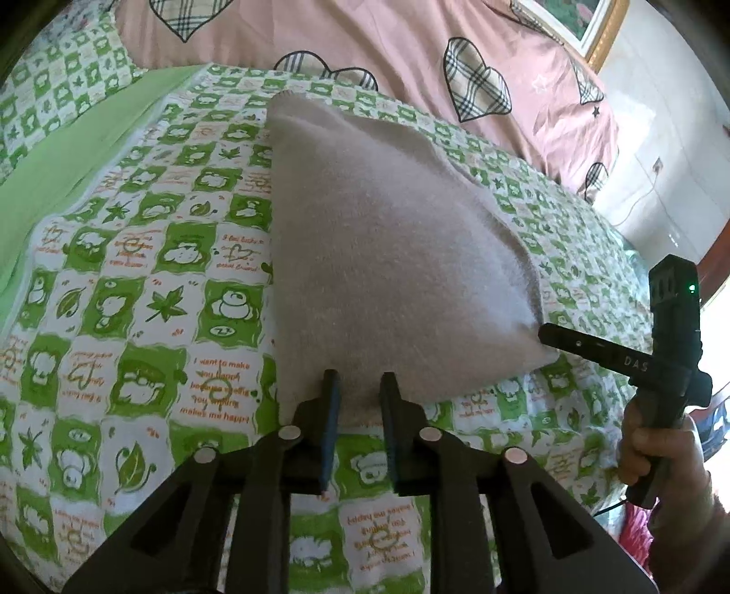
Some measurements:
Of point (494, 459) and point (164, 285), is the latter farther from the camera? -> yes
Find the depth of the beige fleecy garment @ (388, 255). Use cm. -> From the viewpoint of this photo, the beige fleecy garment @ (388, 255) is 16.5 centimetres away.
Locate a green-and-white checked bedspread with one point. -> (136, 297)
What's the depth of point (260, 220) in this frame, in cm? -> Point (260, 220) appears at a camera distance of 21.1 centimetres.
